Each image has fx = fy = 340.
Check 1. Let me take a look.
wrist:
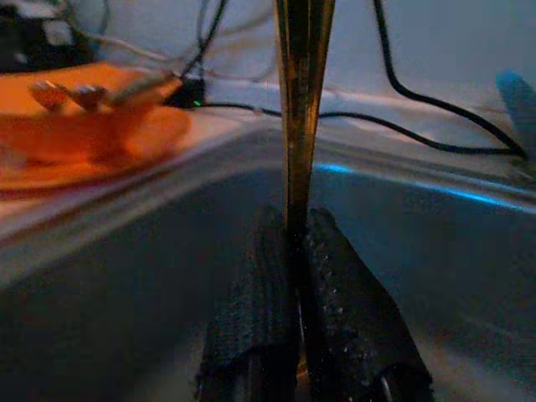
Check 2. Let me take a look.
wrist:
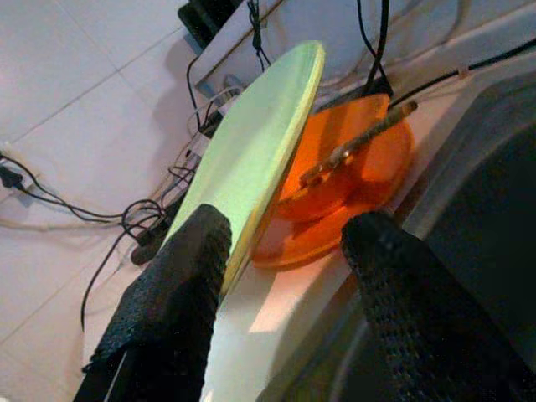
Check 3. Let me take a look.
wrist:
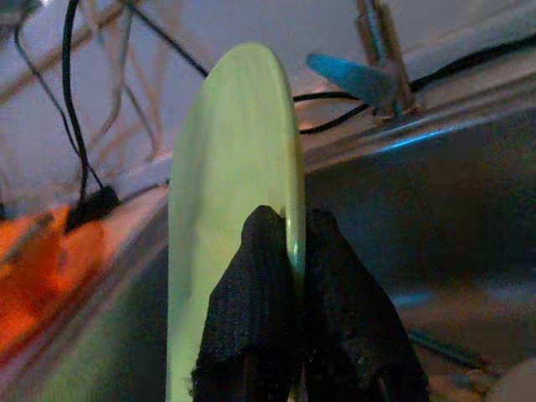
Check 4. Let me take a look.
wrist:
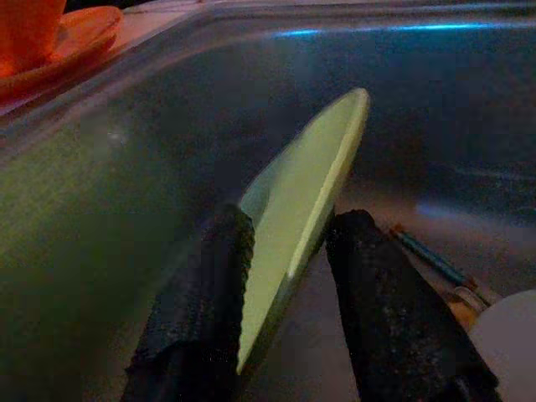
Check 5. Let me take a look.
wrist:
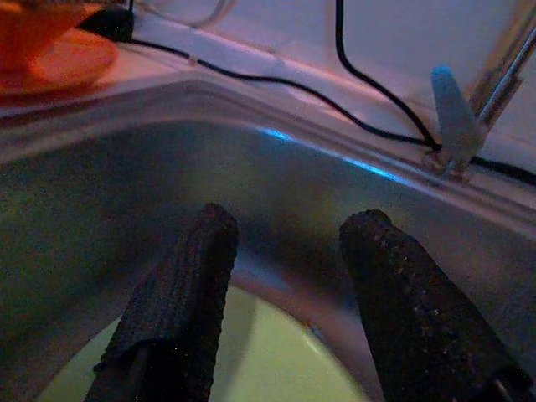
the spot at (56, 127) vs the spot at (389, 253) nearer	The spot at (389, 253).
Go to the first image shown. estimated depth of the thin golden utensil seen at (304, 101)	7.4 cm.
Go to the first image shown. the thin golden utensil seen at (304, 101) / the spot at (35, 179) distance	26.7 cm.
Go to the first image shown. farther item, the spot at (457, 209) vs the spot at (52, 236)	The spot at (457, 209).
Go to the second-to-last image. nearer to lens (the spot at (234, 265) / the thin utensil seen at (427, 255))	The spot at (234, 265).
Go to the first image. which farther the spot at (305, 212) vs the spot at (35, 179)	The spot at (35, 179).
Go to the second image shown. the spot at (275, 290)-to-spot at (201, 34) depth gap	44.9 cm.
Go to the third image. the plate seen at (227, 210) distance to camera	17.2 cm.
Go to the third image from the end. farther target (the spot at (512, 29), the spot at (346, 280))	The spot at (512, 29).
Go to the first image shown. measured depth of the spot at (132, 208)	24.0 cm.
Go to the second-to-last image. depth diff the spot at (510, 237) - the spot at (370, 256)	20.9 cm.
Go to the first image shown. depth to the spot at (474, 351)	29.3 cm.
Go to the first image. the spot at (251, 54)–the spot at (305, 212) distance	38.1 cm.
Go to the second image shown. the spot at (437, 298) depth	6.7 cm.
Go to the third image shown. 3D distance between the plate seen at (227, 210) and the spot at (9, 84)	41.5 cm.
